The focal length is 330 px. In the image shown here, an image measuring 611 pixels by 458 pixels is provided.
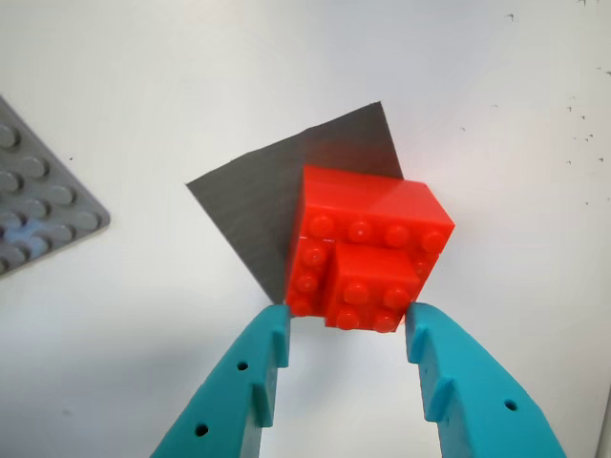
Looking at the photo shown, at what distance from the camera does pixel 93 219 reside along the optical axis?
0.253 feet

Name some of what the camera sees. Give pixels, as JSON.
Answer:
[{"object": "red Lego brick", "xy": [368, 243]}]
